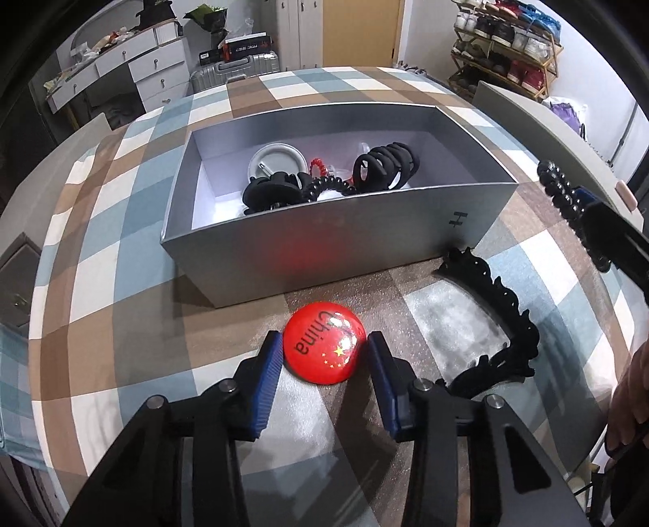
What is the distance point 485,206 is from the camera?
0.380 ft

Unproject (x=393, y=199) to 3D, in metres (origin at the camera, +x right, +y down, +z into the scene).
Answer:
(0.028, -0.032, 0.096)

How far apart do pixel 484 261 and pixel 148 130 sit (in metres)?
0.461

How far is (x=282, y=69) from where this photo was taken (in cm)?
110.3

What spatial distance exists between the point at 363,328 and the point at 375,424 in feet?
0.169

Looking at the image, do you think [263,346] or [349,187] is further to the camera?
[349,187]

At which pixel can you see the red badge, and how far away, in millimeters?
[322,346], 116 millimeters

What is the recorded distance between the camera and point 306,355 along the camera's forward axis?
0.116m

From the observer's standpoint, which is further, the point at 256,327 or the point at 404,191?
the point at 256,327

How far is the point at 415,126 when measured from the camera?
0.535 feet

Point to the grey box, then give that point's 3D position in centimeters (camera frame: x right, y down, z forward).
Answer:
[324,259], at (0.0, -0.9, 12.2)

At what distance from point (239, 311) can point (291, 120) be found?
12.7cm

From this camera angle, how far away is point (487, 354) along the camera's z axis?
123 millimetres

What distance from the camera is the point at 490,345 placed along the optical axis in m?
0.126

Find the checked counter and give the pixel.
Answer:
(121,226)

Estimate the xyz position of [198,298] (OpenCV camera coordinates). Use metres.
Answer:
(-0.077, 0.013, 0.139)

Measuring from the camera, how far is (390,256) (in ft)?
0.447

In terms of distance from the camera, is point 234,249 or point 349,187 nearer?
point 234,249

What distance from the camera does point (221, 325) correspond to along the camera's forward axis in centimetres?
13.2

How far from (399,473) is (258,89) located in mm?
482
